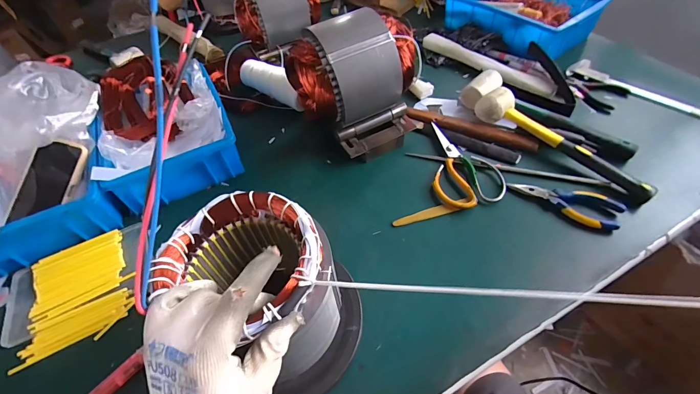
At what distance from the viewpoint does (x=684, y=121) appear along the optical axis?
23.62 inches

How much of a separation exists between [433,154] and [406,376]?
1.134 ft

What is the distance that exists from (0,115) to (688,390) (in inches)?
65.20

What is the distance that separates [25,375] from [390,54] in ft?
2.060

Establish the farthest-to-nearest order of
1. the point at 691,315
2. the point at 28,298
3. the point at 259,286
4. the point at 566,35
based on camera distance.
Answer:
the point at 691,315 > the point at 566,35 > the point at 28,298 > the point at 259,286

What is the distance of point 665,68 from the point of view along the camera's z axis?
0.797 metres

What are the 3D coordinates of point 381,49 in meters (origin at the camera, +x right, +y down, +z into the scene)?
(0.046, -0.210, 0.474)

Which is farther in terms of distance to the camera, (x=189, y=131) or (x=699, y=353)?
(x=699, y=353)

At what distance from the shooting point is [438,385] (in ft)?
1.211

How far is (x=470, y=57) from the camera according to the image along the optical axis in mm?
708

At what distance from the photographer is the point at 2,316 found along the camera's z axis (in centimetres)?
45.0

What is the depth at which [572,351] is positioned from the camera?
105.9 centimetres

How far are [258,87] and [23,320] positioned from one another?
52.1cm

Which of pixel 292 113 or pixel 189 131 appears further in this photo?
pixel 292 113

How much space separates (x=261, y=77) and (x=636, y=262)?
27.11 inches

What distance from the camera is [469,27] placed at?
2.431ft

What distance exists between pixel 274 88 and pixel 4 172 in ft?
1.482

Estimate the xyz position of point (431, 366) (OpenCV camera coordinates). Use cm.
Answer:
(9.3, 19.3, 38.0)

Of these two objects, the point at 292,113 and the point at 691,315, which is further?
the point at 691,315

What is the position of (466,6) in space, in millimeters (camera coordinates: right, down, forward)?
(269, -438, 767)

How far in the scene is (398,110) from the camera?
0.585 m

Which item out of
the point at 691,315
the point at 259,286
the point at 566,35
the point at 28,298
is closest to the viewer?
the point at 259,286

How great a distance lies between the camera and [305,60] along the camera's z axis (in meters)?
0.477
